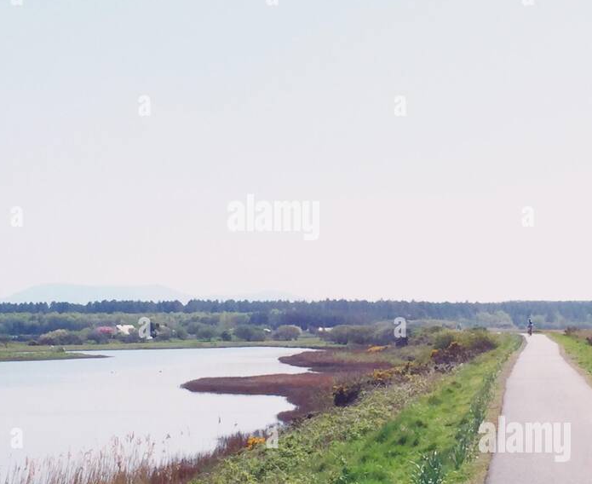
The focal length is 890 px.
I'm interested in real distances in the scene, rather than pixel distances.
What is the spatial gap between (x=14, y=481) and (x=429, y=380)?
57.7 ft

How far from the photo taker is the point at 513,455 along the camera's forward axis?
1456cm

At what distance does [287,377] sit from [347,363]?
13.3 metres

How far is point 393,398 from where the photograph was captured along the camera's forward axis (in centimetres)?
2968

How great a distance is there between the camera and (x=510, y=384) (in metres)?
26.0

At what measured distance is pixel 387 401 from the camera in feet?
94.4

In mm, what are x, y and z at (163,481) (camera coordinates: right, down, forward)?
(-3354, 6042, 22192)

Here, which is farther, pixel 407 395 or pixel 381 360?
pixel 381 360

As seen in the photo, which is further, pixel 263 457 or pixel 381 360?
pixel 381 360

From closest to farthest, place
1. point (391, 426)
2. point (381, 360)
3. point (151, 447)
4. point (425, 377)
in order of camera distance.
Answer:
point (391, 426)
point (151, 447)
point (425, 377)
point (381, 360)

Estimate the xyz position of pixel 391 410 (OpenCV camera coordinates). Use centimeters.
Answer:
(276, 488, 2562)

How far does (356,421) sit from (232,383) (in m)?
34.8

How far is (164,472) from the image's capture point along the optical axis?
2307 centimetres

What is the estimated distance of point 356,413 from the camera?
26.5 m

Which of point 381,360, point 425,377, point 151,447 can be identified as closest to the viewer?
point 151,447

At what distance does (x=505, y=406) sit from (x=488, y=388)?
369 cm

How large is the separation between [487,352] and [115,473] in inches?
1157

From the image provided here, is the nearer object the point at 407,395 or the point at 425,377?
the point at 407,395

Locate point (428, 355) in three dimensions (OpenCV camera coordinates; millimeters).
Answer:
(7879, 6777, 52700)

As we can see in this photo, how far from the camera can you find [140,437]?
31.2 m

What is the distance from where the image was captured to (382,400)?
2993 centimetres

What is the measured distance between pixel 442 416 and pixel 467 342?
3174cm

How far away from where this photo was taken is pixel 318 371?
2705 inches
